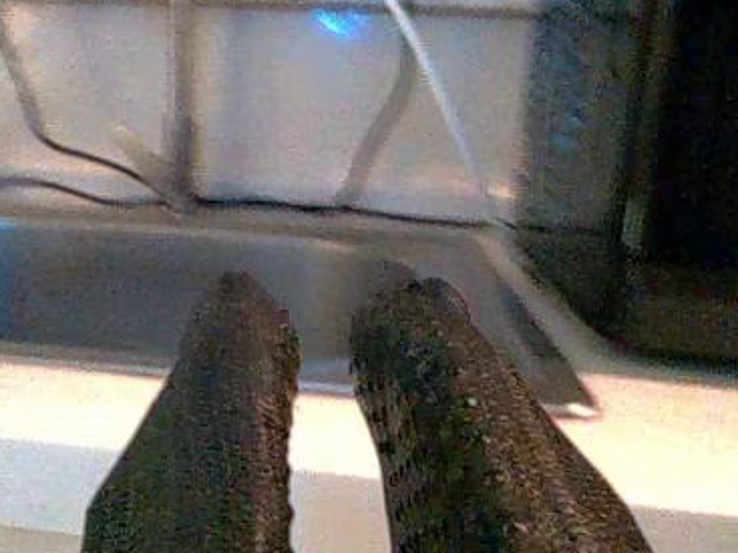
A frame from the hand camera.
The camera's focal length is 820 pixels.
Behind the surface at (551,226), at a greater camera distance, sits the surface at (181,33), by 15.2 centimeters.
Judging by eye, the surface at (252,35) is 77.2 centimeters from the camera.
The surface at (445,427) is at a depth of 7.4 centimeters.
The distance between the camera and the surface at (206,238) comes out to 67.8 centimeters.
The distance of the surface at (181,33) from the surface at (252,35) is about 8.9 centimeters.
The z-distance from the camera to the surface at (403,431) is 8.0 centimeters.
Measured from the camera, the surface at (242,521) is 6.2 centimeters away.
